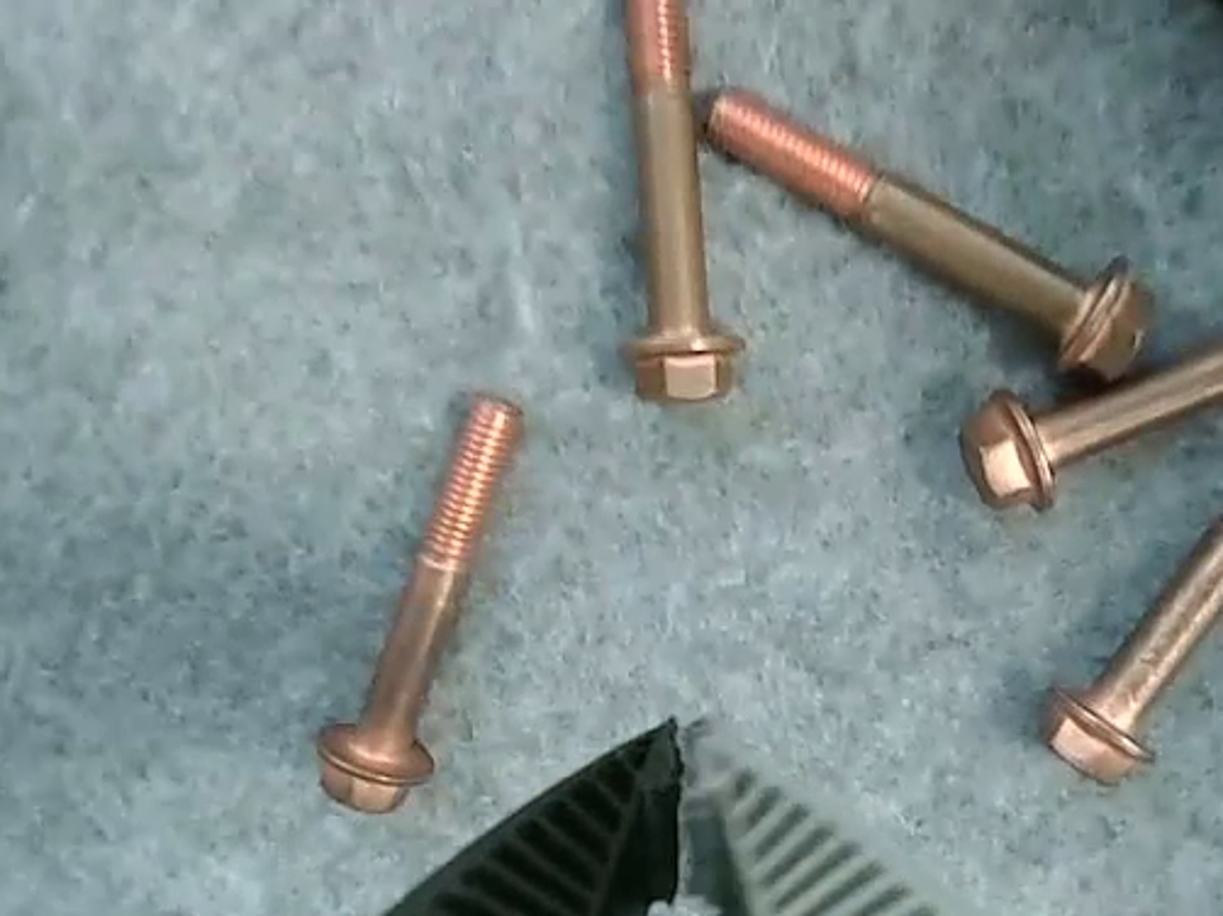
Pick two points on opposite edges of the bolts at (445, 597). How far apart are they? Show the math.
True span ≈ 7.1 cm
Edges: (352, 808), (523, 423)
Span in the image = √((523 − 352)² + (808 − 423)²) = 421 px
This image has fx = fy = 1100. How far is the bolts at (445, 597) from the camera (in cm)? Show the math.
Depth = focal length × true span ÷ span in the image = 1100 × 7.1 ÷ 421 = 18.6 cm
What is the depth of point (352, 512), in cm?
19.1
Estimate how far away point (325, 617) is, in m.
0.20
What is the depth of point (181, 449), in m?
0.19
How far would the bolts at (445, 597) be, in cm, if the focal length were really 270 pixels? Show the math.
Depth = focal length × true span ÷ span in the image = 270 × 7.1 ÷ 421 = 4.6 cm
